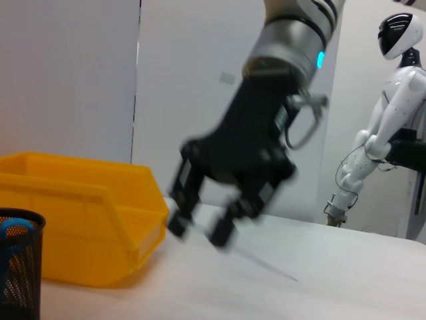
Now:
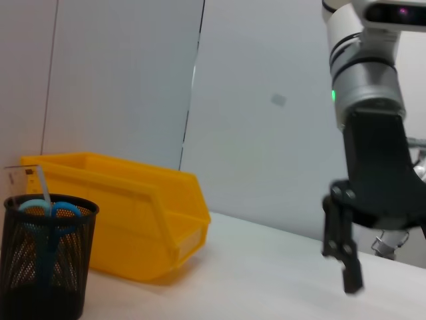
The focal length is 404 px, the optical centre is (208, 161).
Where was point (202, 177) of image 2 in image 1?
[156, 164]
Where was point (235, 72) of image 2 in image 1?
[180, 52]
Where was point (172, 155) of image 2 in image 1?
[122, 143]
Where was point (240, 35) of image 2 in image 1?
[183, 12]
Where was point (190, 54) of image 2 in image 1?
[131, 35]
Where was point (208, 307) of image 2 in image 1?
[174, 306]
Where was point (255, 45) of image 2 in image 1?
[199, 22]
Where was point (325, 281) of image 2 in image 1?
[287, 259]
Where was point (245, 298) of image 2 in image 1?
[210, 290]
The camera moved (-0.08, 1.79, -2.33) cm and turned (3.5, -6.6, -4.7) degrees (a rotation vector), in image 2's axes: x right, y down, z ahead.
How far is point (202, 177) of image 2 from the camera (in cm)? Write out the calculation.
In image 1: (156, 164)
Lens distortion: small
Without the rotation = (156, 164) rotated by (-3.5, 6.6, 4.7) degrees = (202, 186)
Shift in y = 186 - 177 = 9 px, too small to triangulate
Estimated depth ~ 90.9 cm
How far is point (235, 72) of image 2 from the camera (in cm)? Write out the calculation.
In image 1: (180, 52)
Lens distortion: small
Without the rotation = (180, 52) rotated by (-3.5, 6.6, 4.7) degrees = (235, 78)
Shift in y = 78 - 72 = 6 px, too small to triangulate
Estimated depth ~ 86.6 cm
